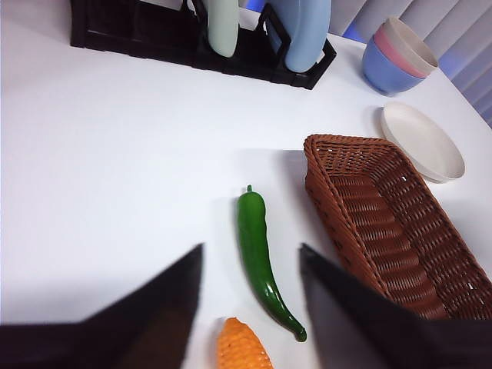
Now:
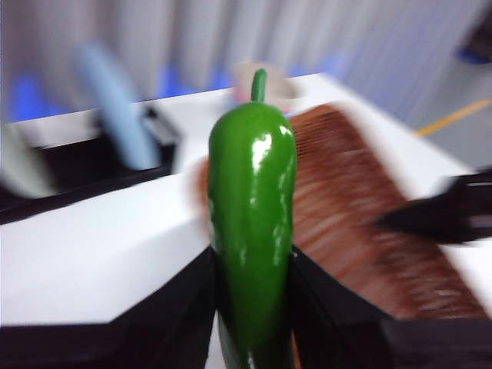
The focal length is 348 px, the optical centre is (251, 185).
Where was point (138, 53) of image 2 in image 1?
out of view
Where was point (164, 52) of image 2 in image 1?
out of view
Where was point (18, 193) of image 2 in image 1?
[208, 45]
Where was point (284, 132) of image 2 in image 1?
moved
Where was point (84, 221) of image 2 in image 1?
[242, 94]
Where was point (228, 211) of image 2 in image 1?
moved
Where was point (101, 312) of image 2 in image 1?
[251, 163]
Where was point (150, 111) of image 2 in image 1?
hidden
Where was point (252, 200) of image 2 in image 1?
moved
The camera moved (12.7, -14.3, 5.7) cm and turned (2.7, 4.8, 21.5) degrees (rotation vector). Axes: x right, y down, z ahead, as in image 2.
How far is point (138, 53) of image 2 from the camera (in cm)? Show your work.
Match in image 1: out of view, so can't triangulate
Estimated depth ≈ 68.2 cm
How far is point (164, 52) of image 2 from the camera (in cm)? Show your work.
Match in image 1: out of view, so can't triangulate
Estimated depth ≈ 72.0 cm
